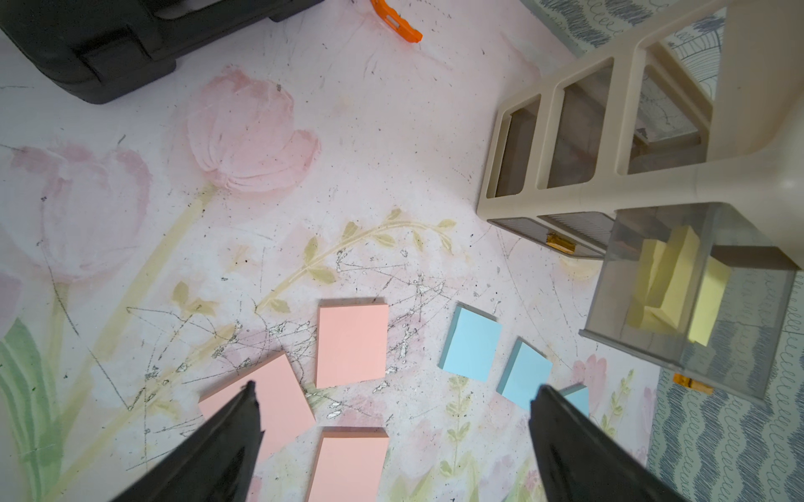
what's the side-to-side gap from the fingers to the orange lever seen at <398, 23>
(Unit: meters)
right by 0.002
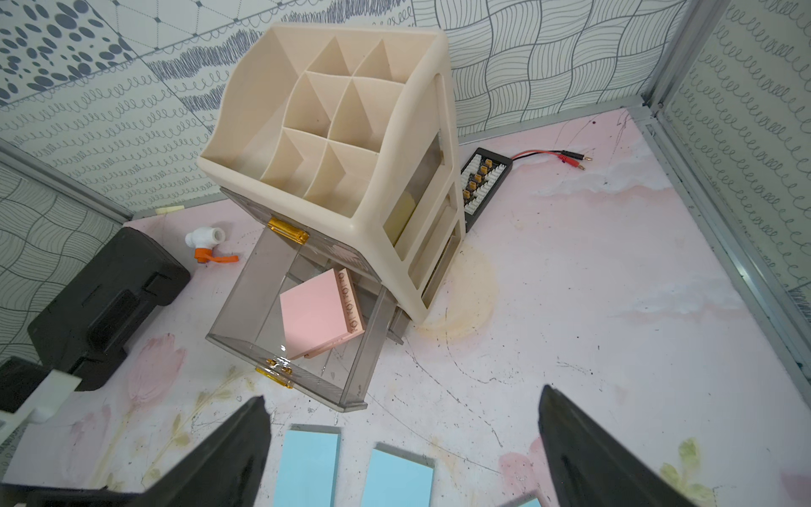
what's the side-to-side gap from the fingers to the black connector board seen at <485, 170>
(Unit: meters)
right by 0.139
